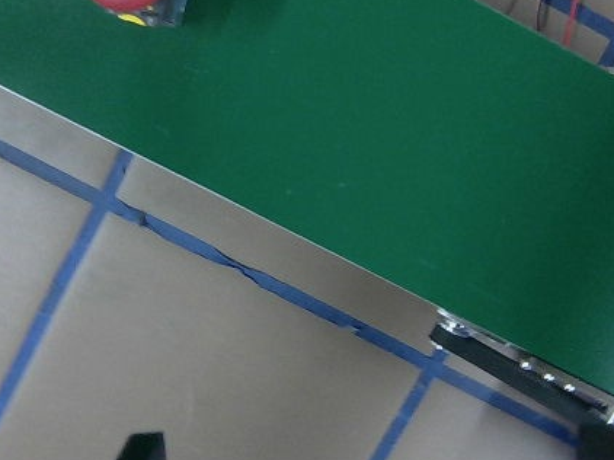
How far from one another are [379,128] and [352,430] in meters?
0.216

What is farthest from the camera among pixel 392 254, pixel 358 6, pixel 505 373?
pixel 505 373

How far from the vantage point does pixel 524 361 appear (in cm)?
37.6

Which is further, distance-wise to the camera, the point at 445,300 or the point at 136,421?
the point at 136,421

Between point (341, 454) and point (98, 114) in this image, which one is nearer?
point (98, 114)

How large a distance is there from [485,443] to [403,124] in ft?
0.779

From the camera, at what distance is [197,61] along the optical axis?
1.119ft

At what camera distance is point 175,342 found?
0.445m

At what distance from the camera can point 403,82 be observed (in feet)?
1.128

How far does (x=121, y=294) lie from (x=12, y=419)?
0.373 feet

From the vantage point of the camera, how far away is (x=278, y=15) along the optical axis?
33.8 cm

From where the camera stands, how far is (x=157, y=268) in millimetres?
436

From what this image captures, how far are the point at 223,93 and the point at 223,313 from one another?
0.158 metres

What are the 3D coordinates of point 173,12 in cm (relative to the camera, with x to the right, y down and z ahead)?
(-6.5, -10.7, 32.8)

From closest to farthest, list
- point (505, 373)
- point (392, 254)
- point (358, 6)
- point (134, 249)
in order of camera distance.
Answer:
point (358, 6)
point (392, 254)
point (505, 373)
point (134, 249)

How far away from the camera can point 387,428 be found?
0.457 m

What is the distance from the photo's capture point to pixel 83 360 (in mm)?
447

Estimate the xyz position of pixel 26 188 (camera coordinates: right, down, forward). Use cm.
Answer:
(-17.5, -2.6, 42.6)

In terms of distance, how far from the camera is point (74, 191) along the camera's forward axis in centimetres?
42.6

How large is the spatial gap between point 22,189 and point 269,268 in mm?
162

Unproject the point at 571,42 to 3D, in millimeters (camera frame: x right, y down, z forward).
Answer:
(162, -115, 409)

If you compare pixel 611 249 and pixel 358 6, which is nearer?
pixel 358 6
